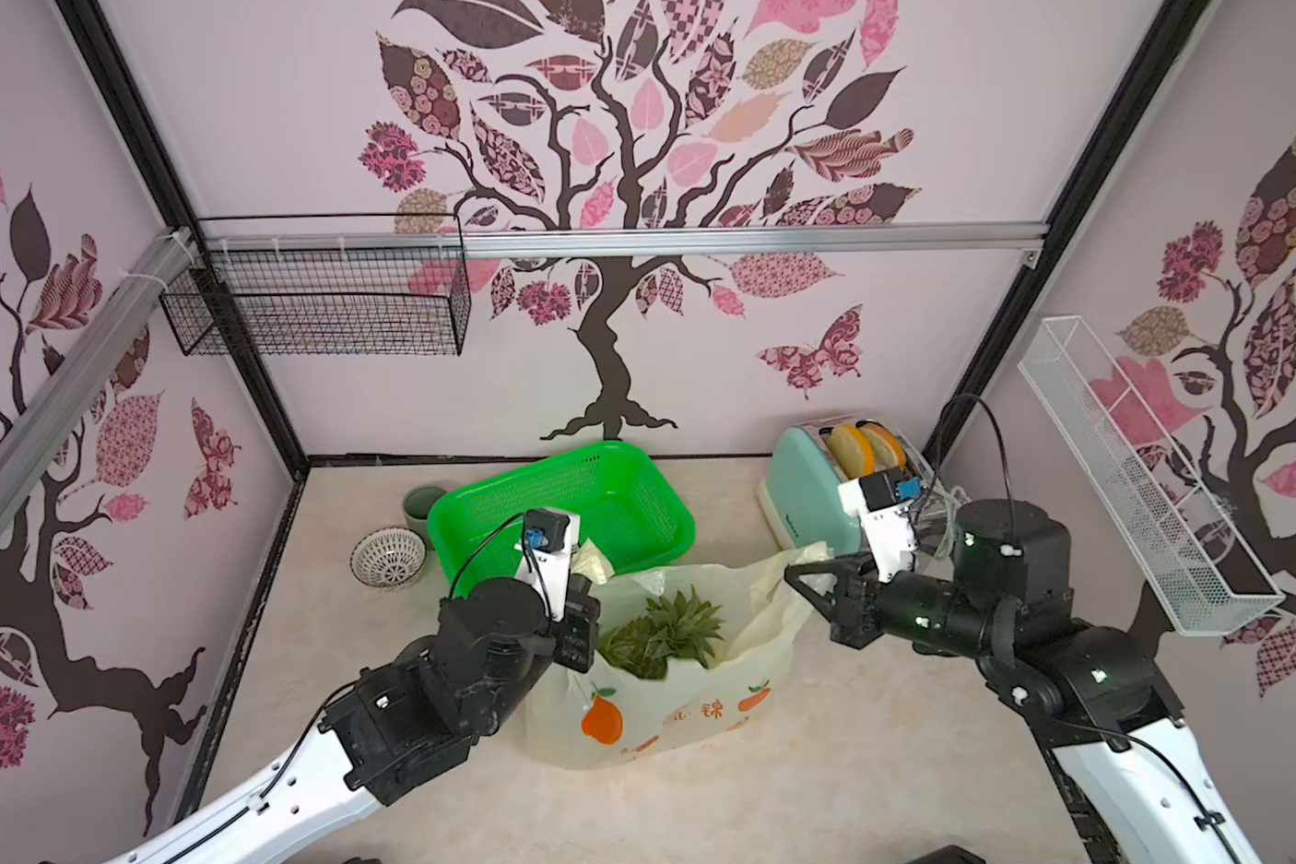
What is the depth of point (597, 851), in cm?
81.1
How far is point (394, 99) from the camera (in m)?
0.818
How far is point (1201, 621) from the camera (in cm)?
71.3
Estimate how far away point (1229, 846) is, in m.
0.394
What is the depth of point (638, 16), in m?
0.757
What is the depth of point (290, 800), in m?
0.432
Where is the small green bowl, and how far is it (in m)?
(418, 503), 1.080 m
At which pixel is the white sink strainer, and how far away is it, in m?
(384, 556), 1.068 m
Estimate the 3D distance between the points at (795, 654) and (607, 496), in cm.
40.1
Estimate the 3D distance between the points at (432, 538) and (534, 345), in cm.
36.0
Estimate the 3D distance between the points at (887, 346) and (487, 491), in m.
0.705
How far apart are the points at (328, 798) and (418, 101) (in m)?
0.797
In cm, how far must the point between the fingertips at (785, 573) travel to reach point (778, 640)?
7.3
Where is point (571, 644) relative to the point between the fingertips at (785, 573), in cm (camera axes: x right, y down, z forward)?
-20.7, 5.6, -7.1
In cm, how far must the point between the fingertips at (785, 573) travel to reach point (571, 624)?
22.6
